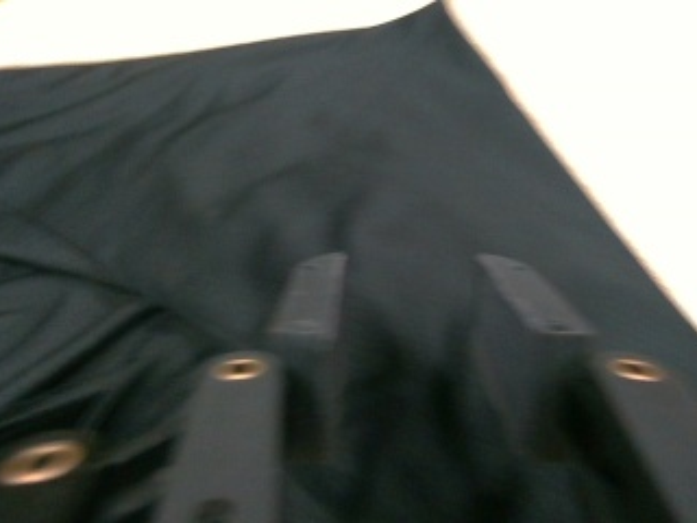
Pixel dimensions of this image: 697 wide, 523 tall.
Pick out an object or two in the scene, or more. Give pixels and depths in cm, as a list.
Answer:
- dark fabric (179, 164): 21.5 cm

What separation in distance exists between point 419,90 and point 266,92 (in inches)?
3.05

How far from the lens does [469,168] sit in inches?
8.16

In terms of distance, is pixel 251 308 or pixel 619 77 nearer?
pixel 251 308

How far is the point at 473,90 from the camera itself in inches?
9.29

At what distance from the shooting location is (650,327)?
162mm

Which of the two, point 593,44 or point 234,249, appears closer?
point 234,249

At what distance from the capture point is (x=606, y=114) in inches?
8.73

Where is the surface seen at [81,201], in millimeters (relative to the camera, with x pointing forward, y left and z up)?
(206, 113, 26)

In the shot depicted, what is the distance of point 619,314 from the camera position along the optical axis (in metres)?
0.166

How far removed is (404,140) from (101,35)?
199 millimetres

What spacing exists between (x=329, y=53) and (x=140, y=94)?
10.2 cm

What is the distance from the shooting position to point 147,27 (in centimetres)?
28.8

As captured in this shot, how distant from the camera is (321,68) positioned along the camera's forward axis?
0.253 m

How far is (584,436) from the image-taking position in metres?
0.065

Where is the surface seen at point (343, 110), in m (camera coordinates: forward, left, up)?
(0.233, 0.002, 0.074)

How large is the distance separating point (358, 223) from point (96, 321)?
103 mm
